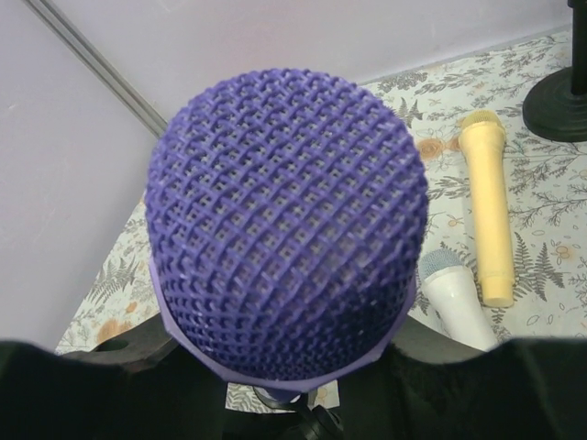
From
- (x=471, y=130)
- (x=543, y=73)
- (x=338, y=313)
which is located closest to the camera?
(x=338, y=313)

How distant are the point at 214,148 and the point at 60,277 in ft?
2.62

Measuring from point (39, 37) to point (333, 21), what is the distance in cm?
54.7

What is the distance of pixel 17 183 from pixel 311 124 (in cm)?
78.5

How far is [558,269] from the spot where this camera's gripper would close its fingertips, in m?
0.33

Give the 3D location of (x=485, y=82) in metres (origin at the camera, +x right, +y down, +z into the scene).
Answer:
(0.264, -0.188, 0.549)

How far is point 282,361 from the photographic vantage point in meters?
0.07

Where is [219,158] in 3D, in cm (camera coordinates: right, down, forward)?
(-1.2, -1.0, 6.5)

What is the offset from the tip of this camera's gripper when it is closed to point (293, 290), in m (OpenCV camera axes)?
(0.004, -0.010, -0.090)

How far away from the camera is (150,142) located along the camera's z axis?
3.055ft

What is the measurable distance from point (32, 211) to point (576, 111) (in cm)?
82.4

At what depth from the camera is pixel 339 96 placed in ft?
0.23

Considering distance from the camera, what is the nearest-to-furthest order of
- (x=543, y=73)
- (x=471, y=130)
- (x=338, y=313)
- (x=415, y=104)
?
(x=338, y=313) < (x=471, y=130) < (x=543, y=73) < (x=415, y=104)

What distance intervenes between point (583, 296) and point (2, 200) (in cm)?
81.4

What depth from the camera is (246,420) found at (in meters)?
0.23

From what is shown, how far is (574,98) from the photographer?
17.22 inches

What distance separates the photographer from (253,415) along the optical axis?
24.0 cm

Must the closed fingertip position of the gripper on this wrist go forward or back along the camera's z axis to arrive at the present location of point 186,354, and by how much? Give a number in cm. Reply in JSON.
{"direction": "back", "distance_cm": 7.8}

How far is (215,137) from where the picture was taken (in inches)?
2.59

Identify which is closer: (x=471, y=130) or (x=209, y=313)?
(x=209, y=313)

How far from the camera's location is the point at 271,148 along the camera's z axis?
65mm

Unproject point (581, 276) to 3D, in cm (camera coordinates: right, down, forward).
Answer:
(25.5, 5.0, 35.1)

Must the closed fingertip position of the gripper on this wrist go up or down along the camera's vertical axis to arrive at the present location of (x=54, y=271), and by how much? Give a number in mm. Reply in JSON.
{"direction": "down", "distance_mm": 76}

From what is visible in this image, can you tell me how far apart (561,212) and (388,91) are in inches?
13.32

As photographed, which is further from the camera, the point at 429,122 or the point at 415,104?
the point at 415,104

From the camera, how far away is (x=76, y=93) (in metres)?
0.78

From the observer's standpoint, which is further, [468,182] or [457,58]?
[457,58]
